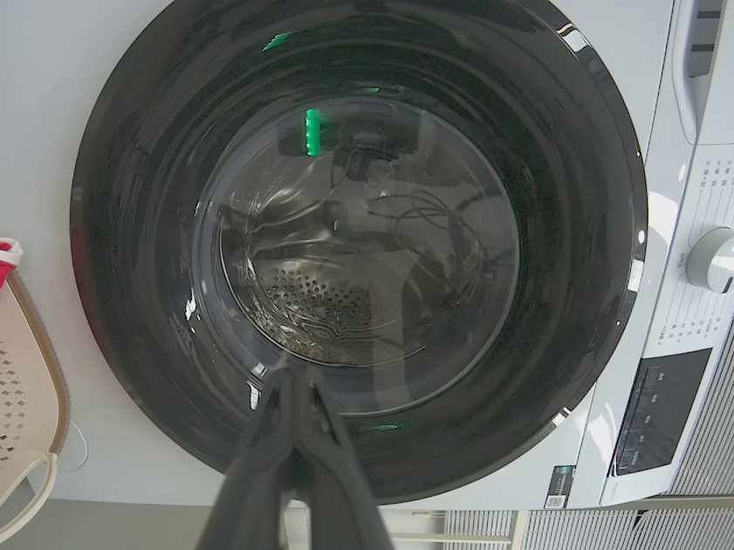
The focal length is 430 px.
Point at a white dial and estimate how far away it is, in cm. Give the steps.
Pixel: (723, 251)
Opposite edges: (711, 291), (732, 229)
Span in pixels = sqrt((732 - 711)^2 + (291 - 229)^2) = 65 px
Physical span ≈ 5.0 cm
Distance = focal length * physical span / span in pixels = 430 * 5.0 / 65 = 33.1 cm
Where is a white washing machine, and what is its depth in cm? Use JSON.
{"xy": [347, 186], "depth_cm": 35.5}
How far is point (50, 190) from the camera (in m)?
0.361
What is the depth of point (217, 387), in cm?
40.1
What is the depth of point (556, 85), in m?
0.271
